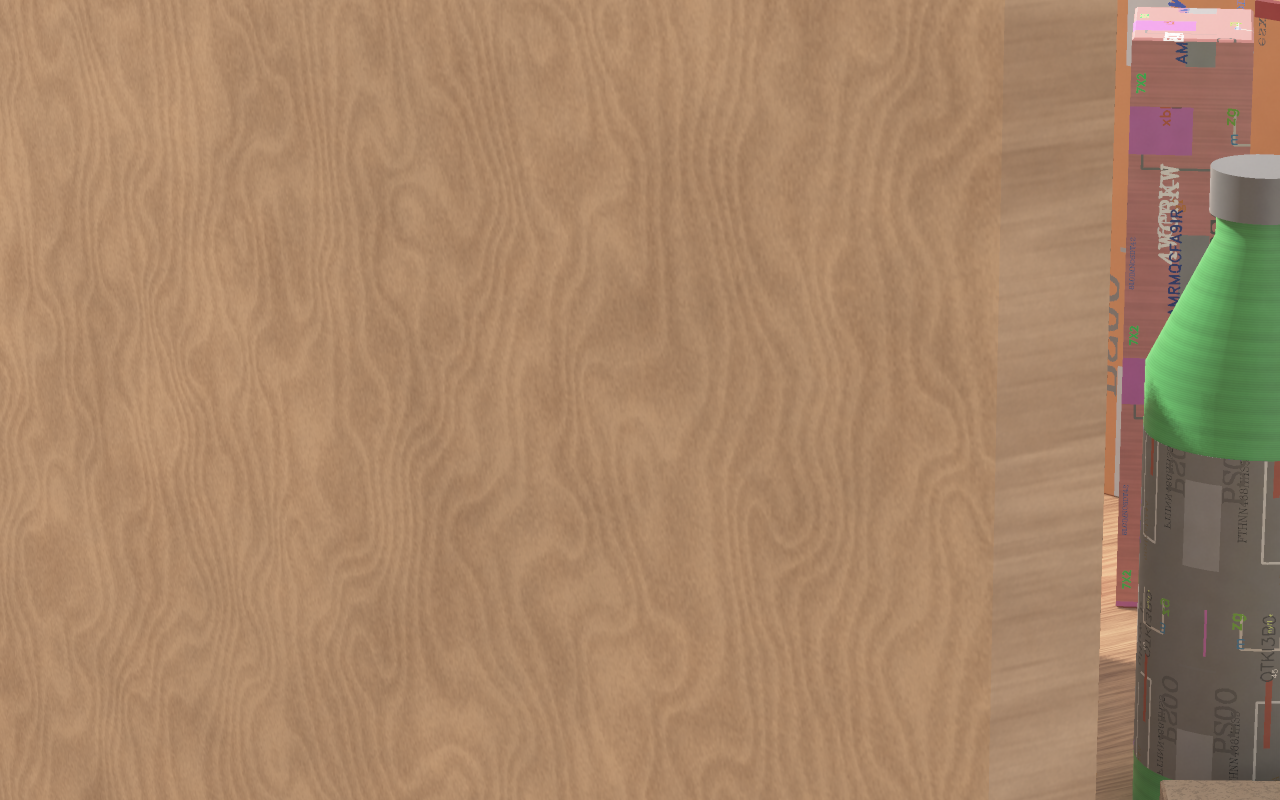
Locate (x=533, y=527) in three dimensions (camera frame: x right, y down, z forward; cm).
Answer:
(-1.9, 2.2, 77.1)

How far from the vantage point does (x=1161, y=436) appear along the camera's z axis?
1222 mm

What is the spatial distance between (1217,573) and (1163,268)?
202mm

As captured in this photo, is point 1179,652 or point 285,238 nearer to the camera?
point 285,238

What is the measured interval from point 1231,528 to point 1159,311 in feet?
0.66

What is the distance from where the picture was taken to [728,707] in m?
0.72

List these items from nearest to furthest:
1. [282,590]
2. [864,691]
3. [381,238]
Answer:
[864,691]
[381,238]
[282,590]

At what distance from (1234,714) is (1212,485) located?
0.07 metres

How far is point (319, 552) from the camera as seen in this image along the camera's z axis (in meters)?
0.85

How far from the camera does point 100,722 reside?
0.96 m

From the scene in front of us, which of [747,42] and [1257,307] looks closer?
[747,42]

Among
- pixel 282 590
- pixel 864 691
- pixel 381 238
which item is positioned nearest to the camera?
pixel 864 691

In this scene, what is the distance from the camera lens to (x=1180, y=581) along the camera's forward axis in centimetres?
122.5

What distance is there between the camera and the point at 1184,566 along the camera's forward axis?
1223 mm

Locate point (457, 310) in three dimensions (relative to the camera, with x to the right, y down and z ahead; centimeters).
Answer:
(-3.3, -1.6, 78.4)

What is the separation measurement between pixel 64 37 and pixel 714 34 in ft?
0.87

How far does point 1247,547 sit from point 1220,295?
0.231ft

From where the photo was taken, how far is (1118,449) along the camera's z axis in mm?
1541

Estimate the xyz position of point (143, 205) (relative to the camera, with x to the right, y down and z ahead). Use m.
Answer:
(-0.102, -0.040, 0.898)

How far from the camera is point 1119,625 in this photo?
1.42m

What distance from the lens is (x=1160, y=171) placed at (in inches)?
54.71
